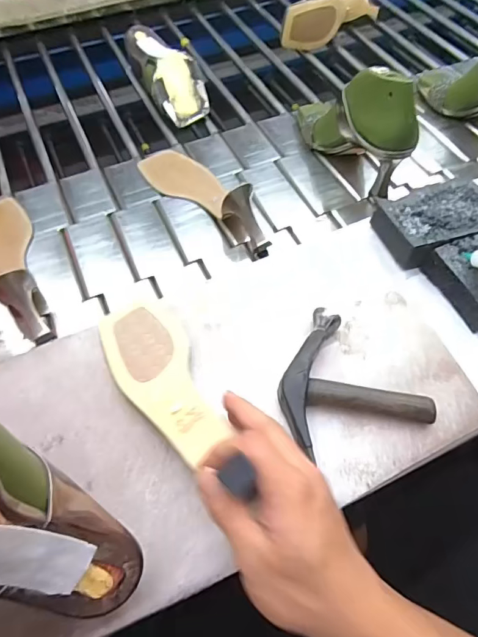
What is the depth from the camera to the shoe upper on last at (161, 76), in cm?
72.5
